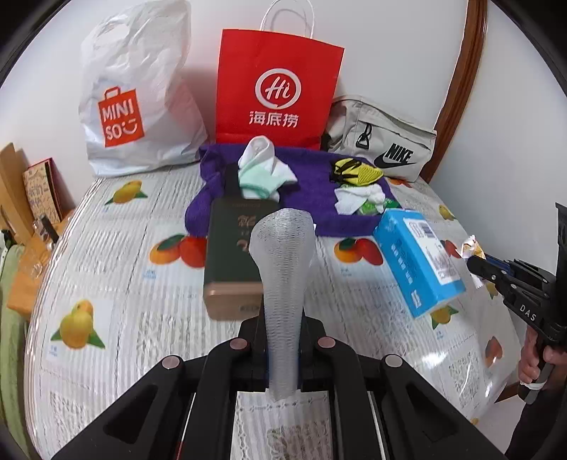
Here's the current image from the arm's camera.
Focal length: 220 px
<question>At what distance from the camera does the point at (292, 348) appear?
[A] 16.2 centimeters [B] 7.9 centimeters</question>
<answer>B</answer>
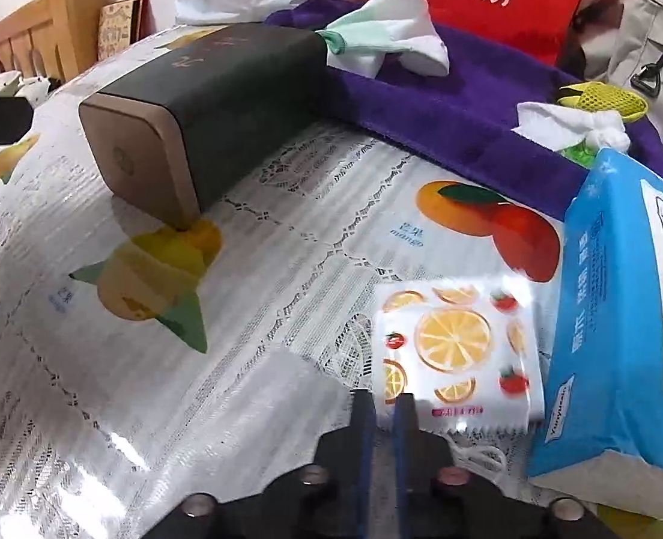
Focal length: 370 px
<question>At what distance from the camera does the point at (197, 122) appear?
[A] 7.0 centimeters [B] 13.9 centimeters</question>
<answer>B</answer>
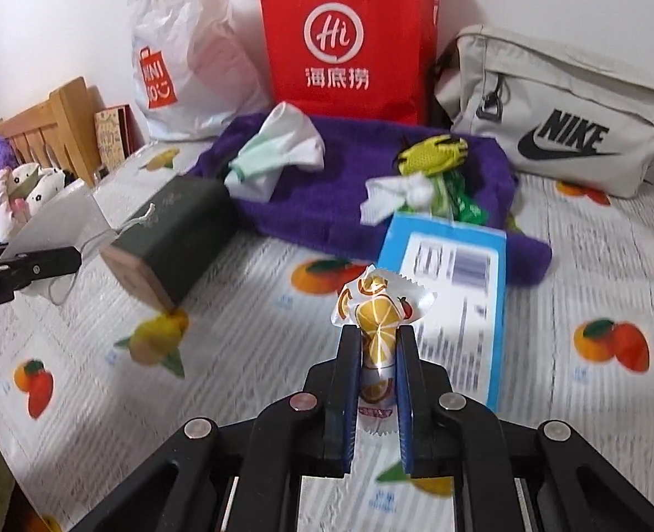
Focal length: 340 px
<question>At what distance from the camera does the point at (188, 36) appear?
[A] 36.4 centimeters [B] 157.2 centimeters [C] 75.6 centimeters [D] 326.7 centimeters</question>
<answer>A</answer>
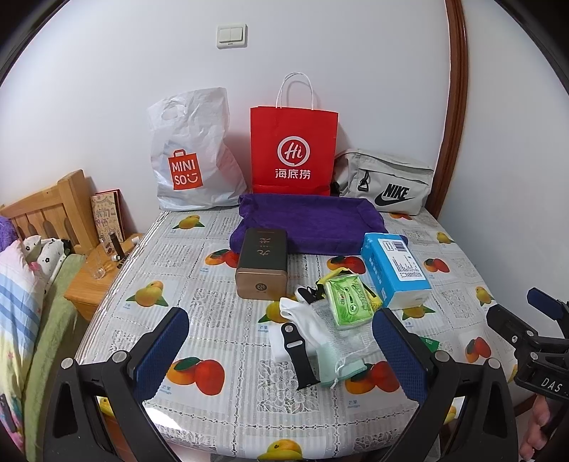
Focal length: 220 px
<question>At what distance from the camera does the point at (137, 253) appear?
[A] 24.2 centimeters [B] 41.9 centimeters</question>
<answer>B</answer>
